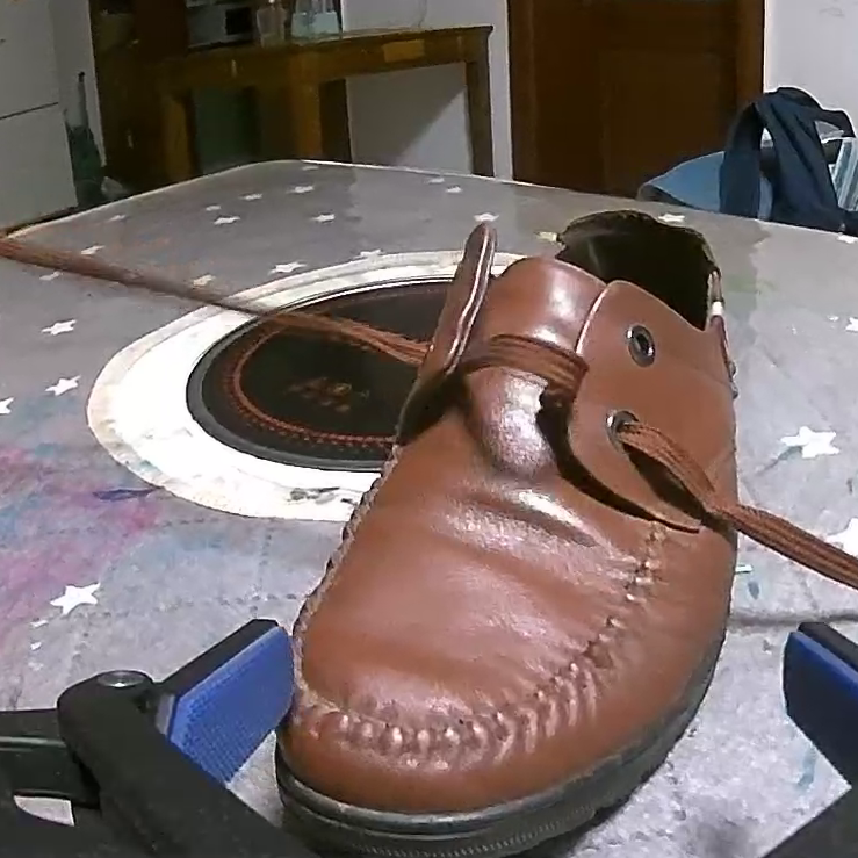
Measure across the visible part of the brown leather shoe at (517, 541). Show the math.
Actual span ~ 9.4 cm
Edge pixels: (379, 479), (722, 634)
Span in pixels = sqrt((722 - 379)**2 + (634 - 479)**2) = 376 px
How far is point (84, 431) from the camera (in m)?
0.359
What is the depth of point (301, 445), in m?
0.350
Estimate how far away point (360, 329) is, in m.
0.463
